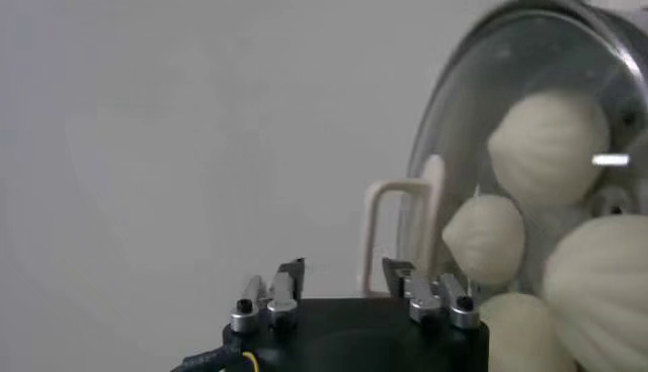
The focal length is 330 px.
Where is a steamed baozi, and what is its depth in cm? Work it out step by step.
Pixel: (550, 134)
Edge pixels: (548, 91), (548, 204)
Size in the image = 204 - 91 = 113 px
Actual size ≈ 7.1 cm
Depth = focal length · actual size / size in the image = 330 · 7.1 / 113 = 20.7 cm
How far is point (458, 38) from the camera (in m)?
0.517
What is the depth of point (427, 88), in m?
0.517
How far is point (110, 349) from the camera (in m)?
0.510
